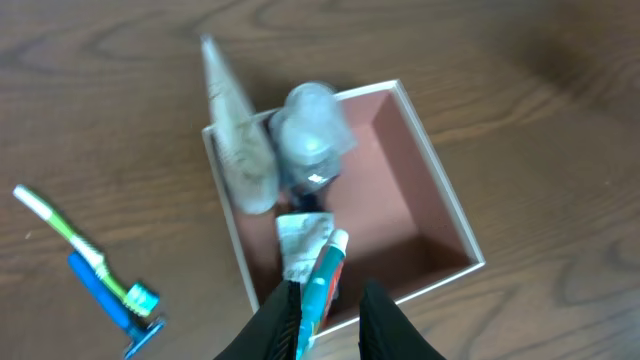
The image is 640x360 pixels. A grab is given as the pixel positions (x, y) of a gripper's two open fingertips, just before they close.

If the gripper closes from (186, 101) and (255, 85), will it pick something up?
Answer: Yes

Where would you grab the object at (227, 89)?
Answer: [[188, 145], [300, 123]]

